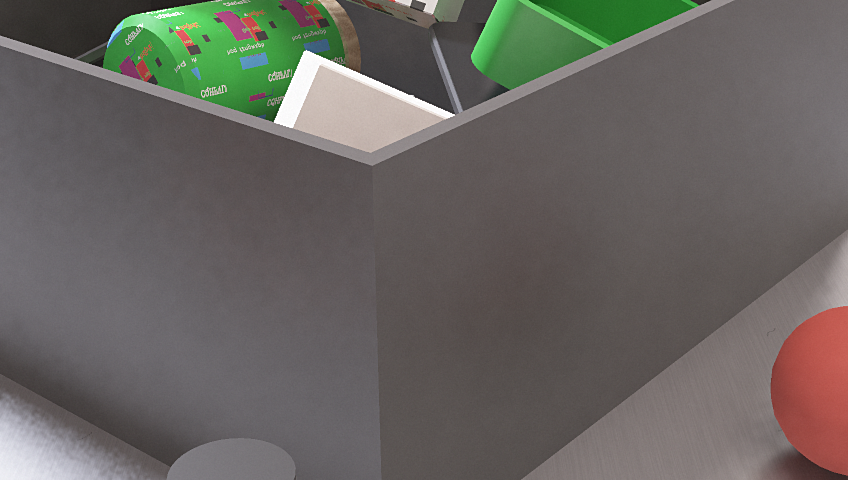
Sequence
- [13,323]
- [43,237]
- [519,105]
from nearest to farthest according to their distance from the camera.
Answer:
[519,105] < [43,237] < [13,323]

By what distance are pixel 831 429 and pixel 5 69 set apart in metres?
0.36

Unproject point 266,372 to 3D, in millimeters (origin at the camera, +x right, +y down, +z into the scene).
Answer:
(-59, 50, 538)

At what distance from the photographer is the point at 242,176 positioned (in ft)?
1.66

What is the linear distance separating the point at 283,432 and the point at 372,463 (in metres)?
0.05

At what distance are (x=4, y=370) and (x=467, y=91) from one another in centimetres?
27.0

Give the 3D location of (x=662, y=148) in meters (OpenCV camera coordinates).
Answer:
(0.102, -0.039, 0.611)

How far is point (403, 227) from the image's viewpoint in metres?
0.48

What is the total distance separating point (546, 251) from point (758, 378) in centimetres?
16.2

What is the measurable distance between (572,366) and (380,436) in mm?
124

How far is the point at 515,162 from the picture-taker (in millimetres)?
526

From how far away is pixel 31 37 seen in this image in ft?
3.48

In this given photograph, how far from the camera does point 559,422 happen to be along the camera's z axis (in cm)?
60.7

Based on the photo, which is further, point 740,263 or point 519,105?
point 740,263

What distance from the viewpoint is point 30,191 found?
23.72 inches

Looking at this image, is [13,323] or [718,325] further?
[718,325]

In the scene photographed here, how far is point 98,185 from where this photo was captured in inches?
22.35

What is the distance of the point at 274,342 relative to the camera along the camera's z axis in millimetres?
528

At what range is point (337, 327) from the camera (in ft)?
1.64

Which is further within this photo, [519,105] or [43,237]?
[43,237]

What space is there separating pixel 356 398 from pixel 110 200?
0.14 m

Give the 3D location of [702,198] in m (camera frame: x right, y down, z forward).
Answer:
(0.127, -0.019, 0.654)

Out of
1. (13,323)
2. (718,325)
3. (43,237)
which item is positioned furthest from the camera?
(718,325)
